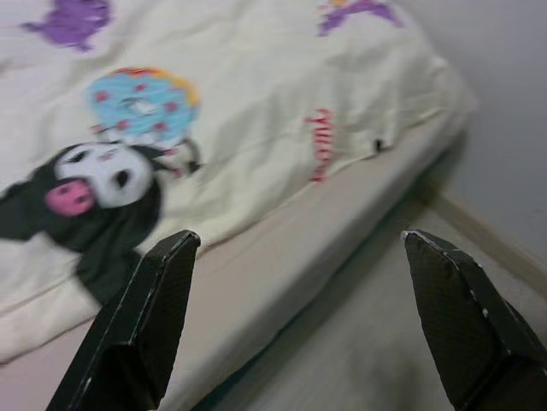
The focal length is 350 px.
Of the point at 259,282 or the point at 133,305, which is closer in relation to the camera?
the point at 133,305

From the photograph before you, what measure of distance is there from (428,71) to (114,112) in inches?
17.43

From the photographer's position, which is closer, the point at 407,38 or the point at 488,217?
the point at 407,38

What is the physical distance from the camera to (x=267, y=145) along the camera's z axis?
432 mm

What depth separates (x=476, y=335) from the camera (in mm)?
74

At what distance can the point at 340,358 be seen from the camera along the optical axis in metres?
0.81

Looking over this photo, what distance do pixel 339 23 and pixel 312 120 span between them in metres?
0.17

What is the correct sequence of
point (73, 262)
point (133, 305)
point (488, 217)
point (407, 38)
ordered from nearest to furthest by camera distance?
1. point (133, 305)
2. point (73, 262)
3. point (407, 38)
4. point (488, 217)

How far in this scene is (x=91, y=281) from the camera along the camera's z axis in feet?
1.20

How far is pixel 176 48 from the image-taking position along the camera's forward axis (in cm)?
48.0

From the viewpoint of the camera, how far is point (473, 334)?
0.07m

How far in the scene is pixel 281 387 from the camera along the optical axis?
776mm

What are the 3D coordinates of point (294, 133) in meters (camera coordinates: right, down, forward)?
(0.023, -0.094, 0.443)

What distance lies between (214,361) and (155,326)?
1.113 feet

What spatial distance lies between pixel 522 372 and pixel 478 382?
10 mm

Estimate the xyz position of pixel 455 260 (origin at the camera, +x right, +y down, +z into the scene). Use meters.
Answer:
(0.044, 0.013, 0.086)

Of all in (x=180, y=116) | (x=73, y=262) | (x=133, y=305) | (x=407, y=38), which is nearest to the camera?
(x=133, y=305)

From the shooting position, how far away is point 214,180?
1.354ft

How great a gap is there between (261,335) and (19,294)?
26.7 cm

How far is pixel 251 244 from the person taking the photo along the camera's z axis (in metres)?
0.42

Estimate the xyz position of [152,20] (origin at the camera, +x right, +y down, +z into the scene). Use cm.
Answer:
(-17.6, -26.7, 49.8)

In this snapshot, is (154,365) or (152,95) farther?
(152,95)

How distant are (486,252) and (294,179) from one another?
2.266 feet
